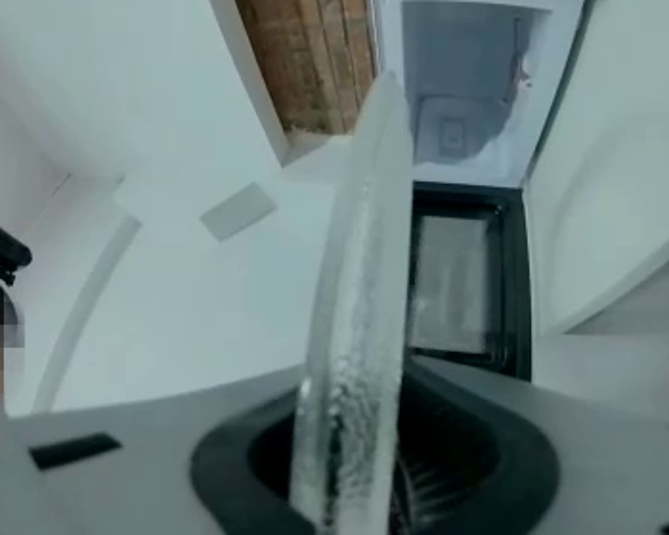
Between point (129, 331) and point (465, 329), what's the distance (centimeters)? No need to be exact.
111 centimeters
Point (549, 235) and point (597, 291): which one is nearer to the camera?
point (597, 291)
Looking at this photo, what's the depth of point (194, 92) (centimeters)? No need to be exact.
68 centimeters
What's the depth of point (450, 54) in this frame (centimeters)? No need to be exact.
46 centimeters
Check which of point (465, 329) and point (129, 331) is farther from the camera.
point (129, 331)
